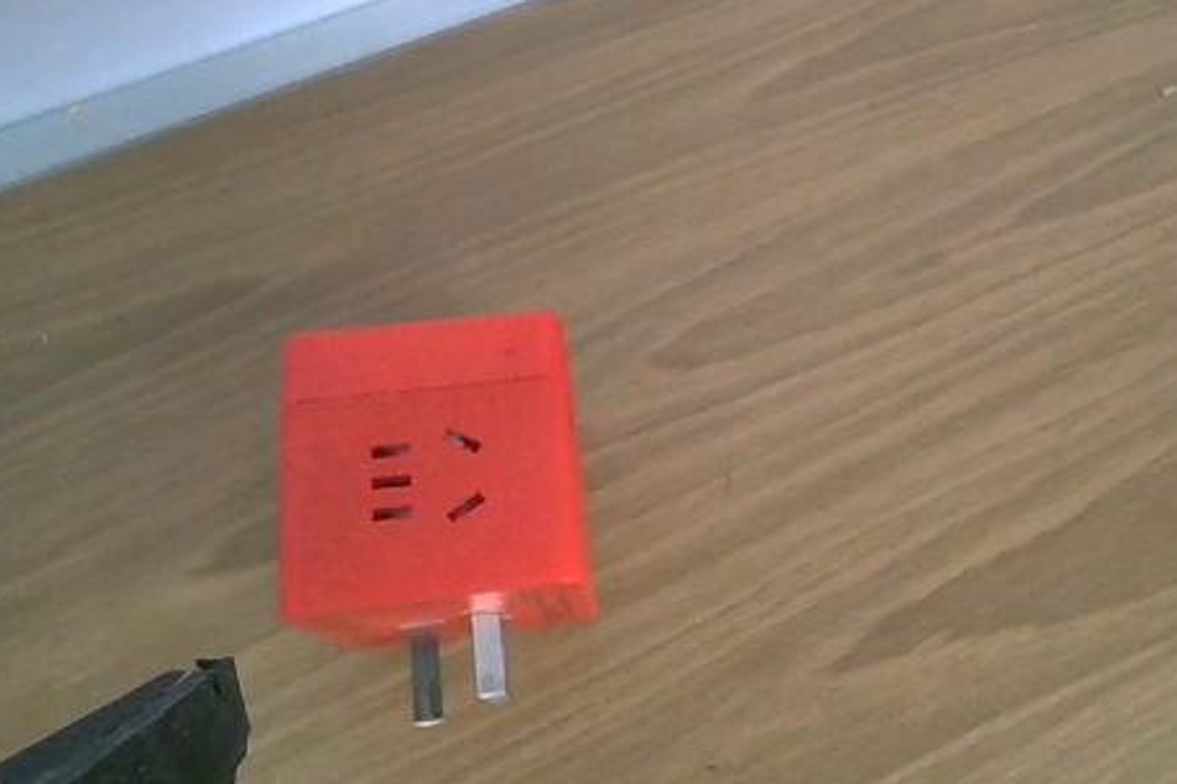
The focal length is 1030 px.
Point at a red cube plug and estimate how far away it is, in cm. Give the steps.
Location: (433, 477)
Edge pixels: (280, 539), (583, 507)
Size in the image = sqrt((583 - 280)^2 + (539 - 507)^2) = 305 px
Physical size: about 5.8 cm
Distance = focal length * physical size / size in the image = 1030 * 5.8 / 305 = 19.6 cm
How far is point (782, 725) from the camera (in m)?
0.246
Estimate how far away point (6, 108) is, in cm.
28.7
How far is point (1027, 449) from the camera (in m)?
0.276
